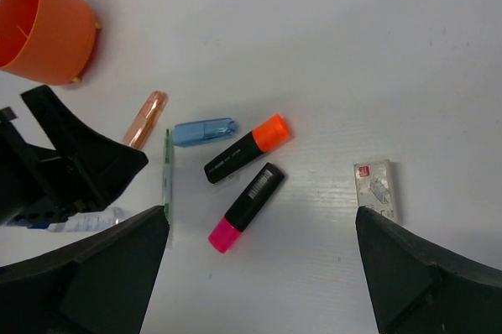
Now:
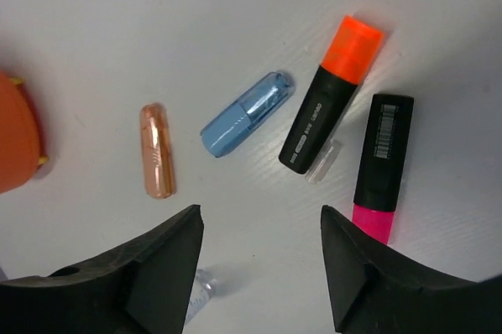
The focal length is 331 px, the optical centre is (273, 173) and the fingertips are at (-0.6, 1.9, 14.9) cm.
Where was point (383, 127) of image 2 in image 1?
[260, 181]
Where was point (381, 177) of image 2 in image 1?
[245, 208]
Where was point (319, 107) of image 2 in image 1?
[238, 151]
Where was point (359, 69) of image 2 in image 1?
[267, 145]
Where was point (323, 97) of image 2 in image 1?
[243, 147]
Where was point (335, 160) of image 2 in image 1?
[231, 186]
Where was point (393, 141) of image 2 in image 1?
[260, 191]
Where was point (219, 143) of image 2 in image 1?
[181, 137]
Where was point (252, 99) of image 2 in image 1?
[211, 125]
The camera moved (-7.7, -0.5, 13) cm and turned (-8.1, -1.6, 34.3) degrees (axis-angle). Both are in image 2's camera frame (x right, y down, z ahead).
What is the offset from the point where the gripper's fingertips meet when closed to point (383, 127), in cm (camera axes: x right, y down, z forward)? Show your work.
Match in image 1: (260, 181)
Lens distortion: small
With the camera's turn undone = (260, 181) rotated by (8.1, 1.6, -34.3) degrees = (262, 140)
Shift in x = 262 − 383 = -121 px
Pixels from centre = 262 − 273 = -11 px
Depth = (focal length × move right − pixels from centre × move ahead) ÷ shift = (331 × (-7.7) − (-11) × 13) ÷ (-121) = (-2548.7 − (-143)) ÷ (-121) = -2405.7 ÷ (-121) = 19.9 cm
Right of the camera = (x − centre x) × depth ÷ focal length = (383 − 273) × 19.9 ÷ 331 = 6.6 cm
Down from the camera = (y − centre y) × depth ÷ focal length = (127 − 173) × 19.9 ÷ 331 = -2.8 cm
Offset = (right, down, depth) − fingertips = (6.6, -2.8, 19.9) − (-0.6, 1.9, 14.9) = (7.2, -4.7, 5.0) cm
If I closed now, would that point be between the fingertips? no
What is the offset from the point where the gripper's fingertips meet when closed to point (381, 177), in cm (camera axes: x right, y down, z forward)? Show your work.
Match in image 1: (245, 208)
Lens distortion: small
With the camera's turn undone = (245, 208) rotated by (8.1, 1.6, -34.3) degrees = (265, 171)
Shift in x = 265 − 381 = -116 px
Pixels from centre = 265 − 273 = -8 px
Depth = (focal length × move right − pixels from centre × move ahead) ÷ shift = (331 × (-7.7) − (-8) × 13) ÷ (-116) = (-2548.7 − (-104)) ÷ (-116) = -2444.7 ÷ (-116) = 21.1 cm
Right of the camera = (x − centre x) × depth ÷ focal length = (381 − 273) × 21.1 ÷ 331 = 6.9 cm
Down from the camera = (y − centre y) × depth ÷ focal length = (177 − 173) × 21.1 ÷ 331 = 0.3 cm
Offset = (right, down, depth) − fingertips = (6.9, 0.3, 21.1) − (-0.6, 1.9, 14.9) = (7.5, -1.6, 6.2) cm
If I closed now, would that point be between the fingertips? no
